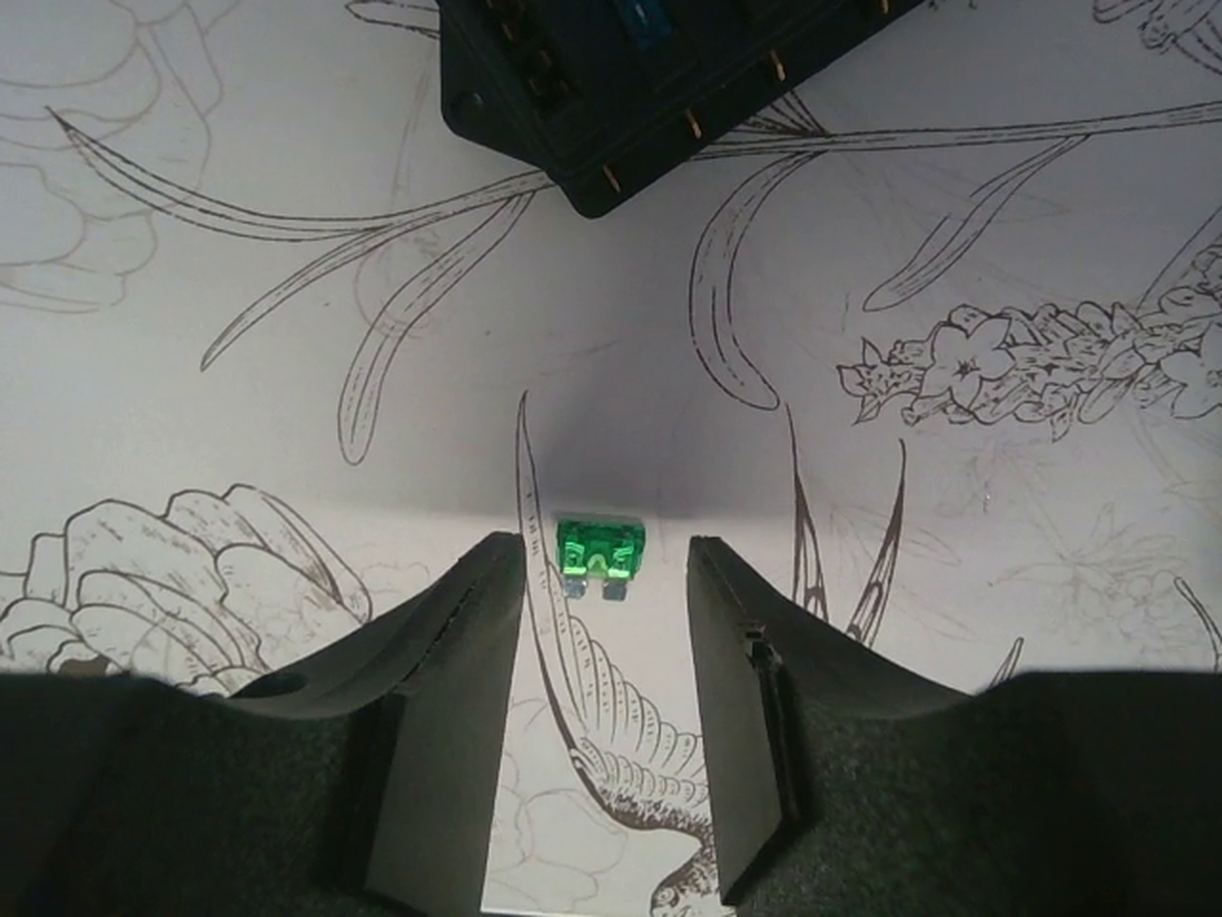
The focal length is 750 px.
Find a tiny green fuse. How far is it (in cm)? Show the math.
Position in the image: (600, 549)
Edges: (562, 559), (640, 559)
Size in pixels = 640 − 562 = 78 px
Physical size ≈ 1.7 cm
Depth = focal length × physical size ÷ size in pixels = 750 × 1.7 ÷ 78 = 16.3 cm
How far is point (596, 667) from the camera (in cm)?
17.9
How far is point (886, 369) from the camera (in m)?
0.150
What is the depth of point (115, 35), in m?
0.124
